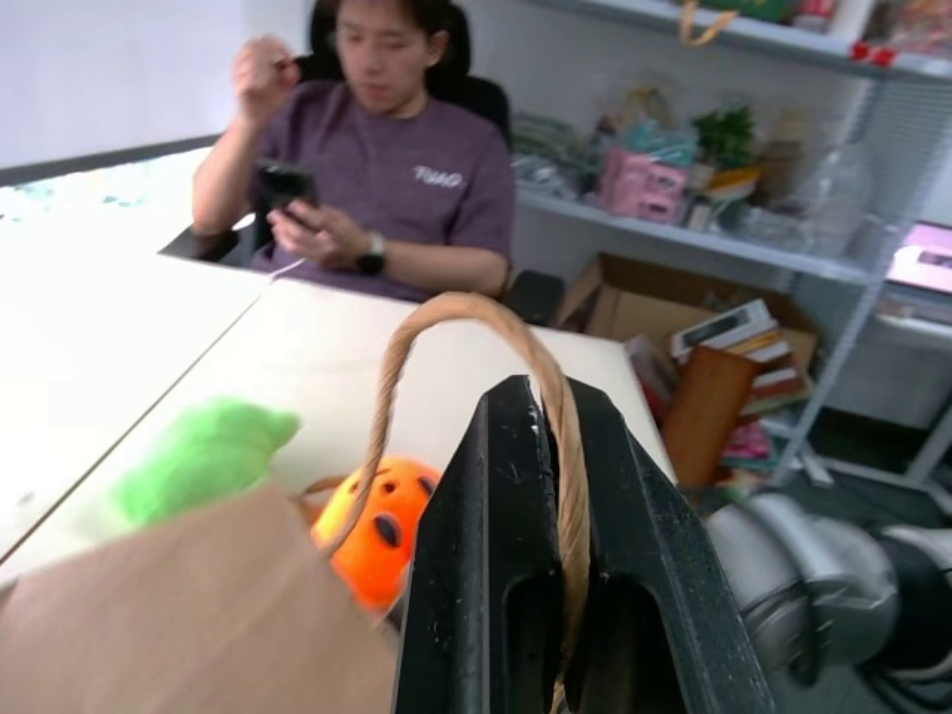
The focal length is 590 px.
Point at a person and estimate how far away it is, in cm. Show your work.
Position in the image: (396, 164)
Edge pixels: (211, 151), (509, 151)
Size in pixels = 509 - 211 = 298 px
True size ≈ 50.4 cm
Distance = focal length * true size / size in pixels = 590 * 50.4 / 298 = 99.8 cm
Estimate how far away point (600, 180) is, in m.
1.496
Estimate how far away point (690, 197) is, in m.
1.504
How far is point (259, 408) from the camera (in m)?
0.366
